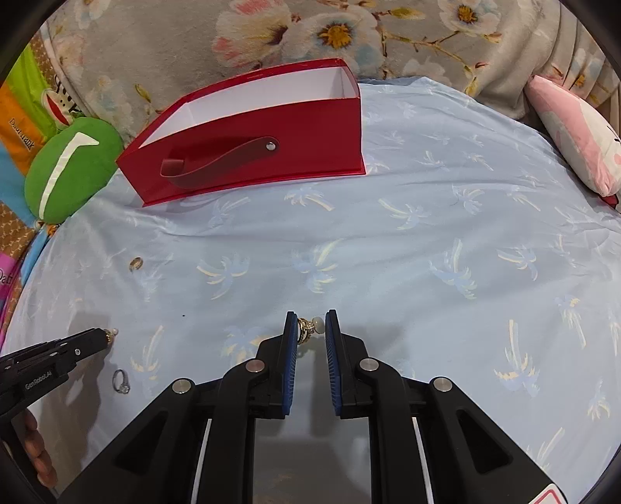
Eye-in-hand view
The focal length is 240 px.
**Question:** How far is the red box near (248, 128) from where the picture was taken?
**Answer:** 8 inches or so.

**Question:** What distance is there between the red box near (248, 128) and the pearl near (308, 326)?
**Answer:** I get 8 inches.

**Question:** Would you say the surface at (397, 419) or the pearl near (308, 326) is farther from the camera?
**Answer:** the pearl near (308, 326)

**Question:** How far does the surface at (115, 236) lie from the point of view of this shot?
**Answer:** It's 10 inches away.

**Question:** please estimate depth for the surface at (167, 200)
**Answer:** Close to 11 inches.

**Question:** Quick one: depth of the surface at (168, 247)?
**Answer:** Roughly 9 inches from the viewpoint.

